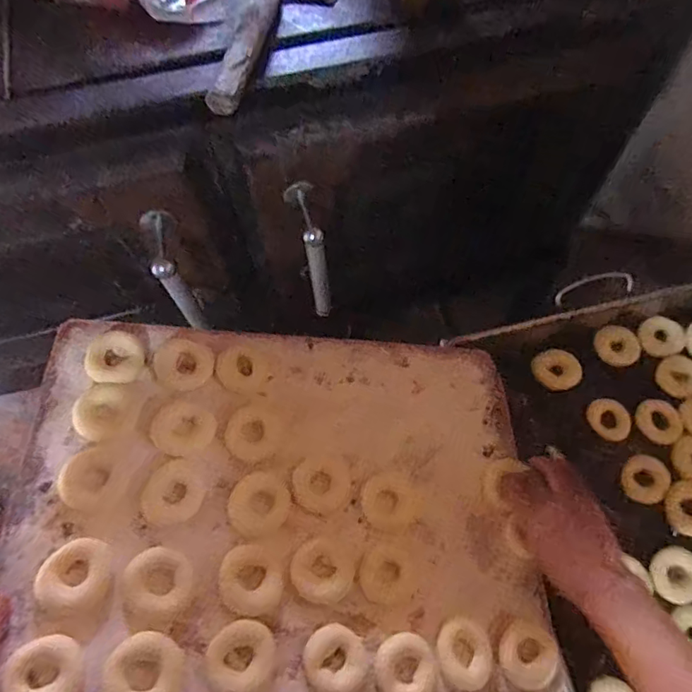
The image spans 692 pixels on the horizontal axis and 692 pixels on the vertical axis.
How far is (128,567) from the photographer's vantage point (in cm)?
52.5

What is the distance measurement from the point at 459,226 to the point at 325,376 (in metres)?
0.38

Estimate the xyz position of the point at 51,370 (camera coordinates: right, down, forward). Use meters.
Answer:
(-0.332, 0.027, 0.602)

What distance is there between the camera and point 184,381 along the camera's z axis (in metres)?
0.62

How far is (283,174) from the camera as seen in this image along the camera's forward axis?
26.02 inches

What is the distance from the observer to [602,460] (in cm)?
75.7

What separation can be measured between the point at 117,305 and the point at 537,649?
2.397 ft

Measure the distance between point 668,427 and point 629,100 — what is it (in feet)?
1.56

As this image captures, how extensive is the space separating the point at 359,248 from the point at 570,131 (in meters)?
0.36

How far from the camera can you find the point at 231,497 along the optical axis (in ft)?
1.90

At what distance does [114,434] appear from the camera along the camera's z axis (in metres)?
0.58

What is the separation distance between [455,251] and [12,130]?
65.0cm

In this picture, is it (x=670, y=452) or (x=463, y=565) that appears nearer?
(x=463, y=565)

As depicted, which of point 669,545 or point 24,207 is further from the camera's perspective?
point 669,545

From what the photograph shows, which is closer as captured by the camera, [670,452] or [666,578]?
[666,578]

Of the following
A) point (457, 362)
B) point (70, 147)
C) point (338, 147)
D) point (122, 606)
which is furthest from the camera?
point (457, 362)

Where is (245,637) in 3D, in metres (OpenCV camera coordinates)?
(-0.097, 0.283, 0.516)

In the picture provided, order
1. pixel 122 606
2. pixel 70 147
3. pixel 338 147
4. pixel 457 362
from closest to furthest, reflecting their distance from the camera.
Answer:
pixel 122 606
pixel 70 147
pixel 338 147
pixel 457 362

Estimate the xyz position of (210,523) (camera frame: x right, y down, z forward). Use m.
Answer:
(-0.144, 0.188, 0.563)

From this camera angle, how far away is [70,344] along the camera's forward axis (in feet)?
2.02

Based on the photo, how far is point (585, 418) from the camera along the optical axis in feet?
2.57

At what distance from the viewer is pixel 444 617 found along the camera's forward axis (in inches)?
22.55

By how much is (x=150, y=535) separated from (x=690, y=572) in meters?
0.68
